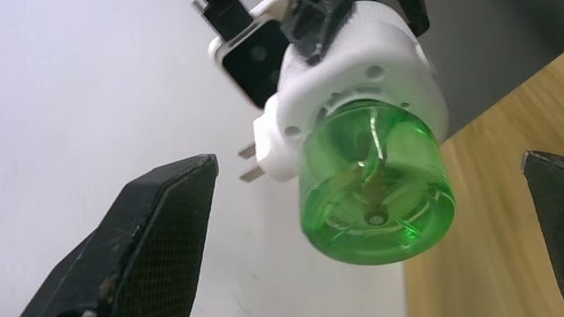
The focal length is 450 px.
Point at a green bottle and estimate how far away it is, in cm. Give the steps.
Pixel: (376, 197)
Edge pixels: (377, 102), (377, 263)
Span in the image = 263 - 102 = 161 px
True span: about 4.5 cm
Distance = focal length * true span / span in the image = 450 * 4.5 / 161 = 12.6 cm
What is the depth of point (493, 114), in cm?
59.4
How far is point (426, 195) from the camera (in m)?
0.117
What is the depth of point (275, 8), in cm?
22.2
